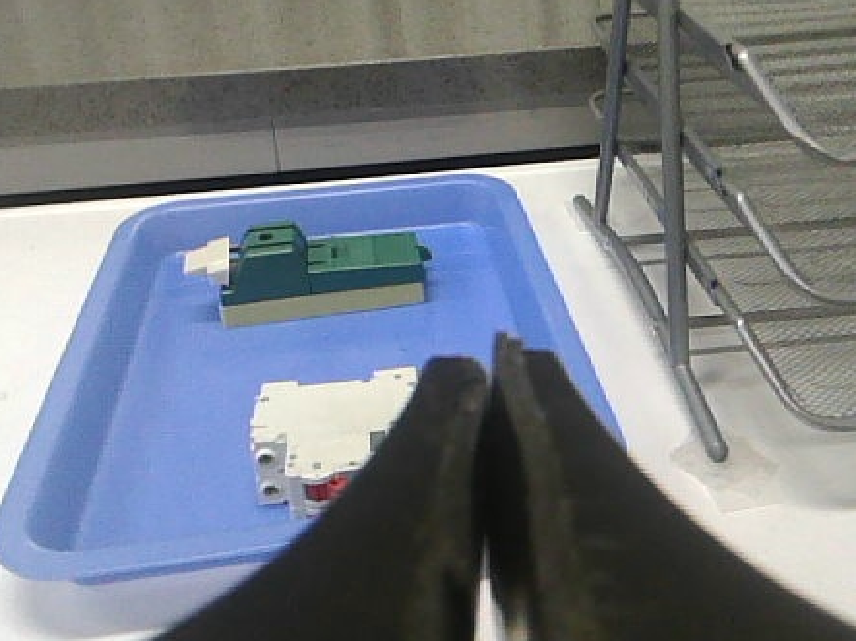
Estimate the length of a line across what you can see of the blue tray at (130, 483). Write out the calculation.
Physical size ~ 28.1 cm
Opposite edges: (25, 446), (545, 265)
Size in pixels = sqrt((545 - 25)**2 + (446 - 265)**2) = 551 px
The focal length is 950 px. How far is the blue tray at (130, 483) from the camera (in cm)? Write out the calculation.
Depth = focal length * physical size / size in pixels = 950 * 28.1 / 551 = 48.4 cm
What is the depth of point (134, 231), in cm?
61.2
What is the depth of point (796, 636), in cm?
6.4
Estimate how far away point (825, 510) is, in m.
0.419
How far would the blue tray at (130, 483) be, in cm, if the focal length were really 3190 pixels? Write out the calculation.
Depth = focal length * physical size / size in pixels = 3190 * 28.1 / 551 = 162.7 cm
